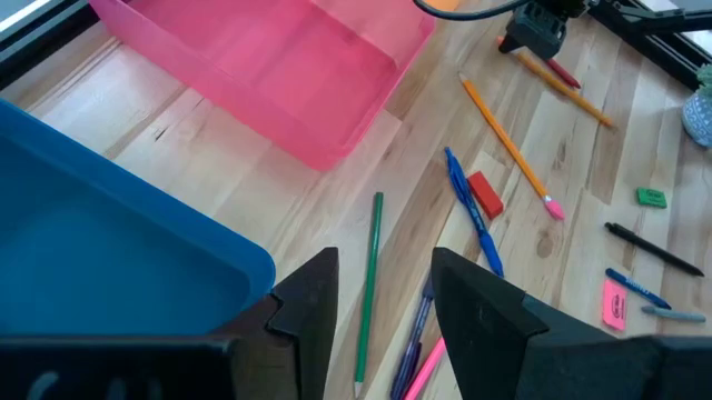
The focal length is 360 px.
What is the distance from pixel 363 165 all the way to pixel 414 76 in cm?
13.4

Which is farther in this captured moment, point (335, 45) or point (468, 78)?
point (468, 78)

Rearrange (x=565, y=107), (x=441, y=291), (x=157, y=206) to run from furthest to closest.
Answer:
1. (x=565, y=107)
2. (x=157, y=206)
3. (x=441, y=291)

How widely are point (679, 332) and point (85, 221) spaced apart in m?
0.590

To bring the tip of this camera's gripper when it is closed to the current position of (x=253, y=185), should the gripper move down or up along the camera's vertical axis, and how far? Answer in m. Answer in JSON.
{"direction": "up", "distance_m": 0.035}

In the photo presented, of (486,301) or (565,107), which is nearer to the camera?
(486,301)

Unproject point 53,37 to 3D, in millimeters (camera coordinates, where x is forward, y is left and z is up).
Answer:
(293, 250, 137)

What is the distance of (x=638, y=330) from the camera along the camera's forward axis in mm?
383

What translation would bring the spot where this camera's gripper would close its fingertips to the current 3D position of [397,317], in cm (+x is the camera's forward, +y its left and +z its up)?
(20.0, -2.4, -7.9)

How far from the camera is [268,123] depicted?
298 mm

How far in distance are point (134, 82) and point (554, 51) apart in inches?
16.38

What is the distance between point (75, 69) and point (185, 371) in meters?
0.362

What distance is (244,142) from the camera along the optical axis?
319 mm

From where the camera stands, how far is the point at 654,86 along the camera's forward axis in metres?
0.540

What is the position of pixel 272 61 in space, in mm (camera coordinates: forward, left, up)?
(352, 85, 139)

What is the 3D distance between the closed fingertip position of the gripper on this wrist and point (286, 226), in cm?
21.0

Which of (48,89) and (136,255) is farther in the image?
(48,89)

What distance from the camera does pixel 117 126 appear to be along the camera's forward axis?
0.956 ft

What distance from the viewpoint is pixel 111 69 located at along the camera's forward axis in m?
0.304

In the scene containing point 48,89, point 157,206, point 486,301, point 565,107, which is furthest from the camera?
point 565,107

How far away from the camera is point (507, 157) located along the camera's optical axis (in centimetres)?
40.7

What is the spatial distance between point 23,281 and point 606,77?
684 millimetres

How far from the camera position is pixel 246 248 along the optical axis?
0.240 m

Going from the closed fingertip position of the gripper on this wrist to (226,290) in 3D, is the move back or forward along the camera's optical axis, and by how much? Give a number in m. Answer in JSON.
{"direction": "forward", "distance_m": 0.166}

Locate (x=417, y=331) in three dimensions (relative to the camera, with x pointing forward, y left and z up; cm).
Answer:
(30.3, -5.0, -10.8)

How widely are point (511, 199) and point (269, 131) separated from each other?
0.855ft

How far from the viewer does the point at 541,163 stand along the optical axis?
1.376ft
